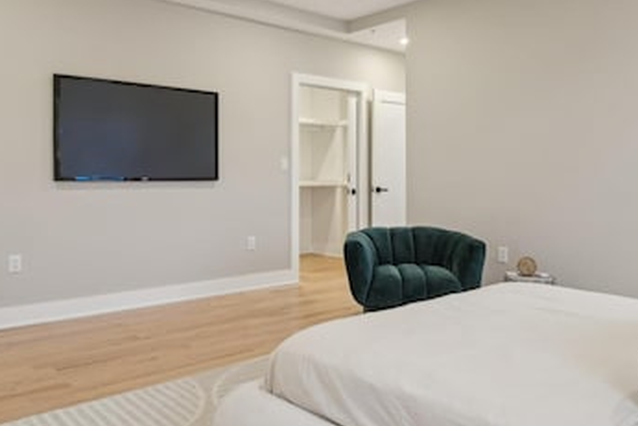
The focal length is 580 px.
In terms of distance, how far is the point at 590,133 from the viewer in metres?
3.99

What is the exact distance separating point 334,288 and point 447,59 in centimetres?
232

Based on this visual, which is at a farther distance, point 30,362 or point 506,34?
point 506,34

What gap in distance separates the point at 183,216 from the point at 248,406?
3.29 meters

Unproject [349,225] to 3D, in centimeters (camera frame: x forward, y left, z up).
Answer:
(705, -37, -15)

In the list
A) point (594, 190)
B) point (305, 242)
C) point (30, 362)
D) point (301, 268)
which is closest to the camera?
point (30, 362)

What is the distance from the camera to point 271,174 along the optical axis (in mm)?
5551

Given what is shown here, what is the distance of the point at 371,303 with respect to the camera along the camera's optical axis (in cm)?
380

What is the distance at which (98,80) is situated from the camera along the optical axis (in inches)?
173

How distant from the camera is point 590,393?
53.5 inches

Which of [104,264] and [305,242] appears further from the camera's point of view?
[305,242]

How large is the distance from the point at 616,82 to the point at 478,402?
3.25 metres

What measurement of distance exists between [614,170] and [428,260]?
1.38 m

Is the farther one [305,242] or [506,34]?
[305,242]

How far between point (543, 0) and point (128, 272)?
3.82m

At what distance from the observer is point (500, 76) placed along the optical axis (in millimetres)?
4505

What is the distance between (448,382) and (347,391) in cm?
30

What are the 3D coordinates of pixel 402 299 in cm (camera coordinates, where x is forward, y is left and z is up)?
(379, -55, -56)

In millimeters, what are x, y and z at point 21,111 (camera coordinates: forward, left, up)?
(4072, 2131, 728)

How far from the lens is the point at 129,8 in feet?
15.0

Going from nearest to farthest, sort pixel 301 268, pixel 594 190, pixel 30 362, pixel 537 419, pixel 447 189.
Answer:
pixel 537 419 → pixel 30 362 → pixel 594 190 → pixel 447 189 → pixel 301 268

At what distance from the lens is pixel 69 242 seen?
4348 millimetres

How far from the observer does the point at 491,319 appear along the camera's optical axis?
2053 mm
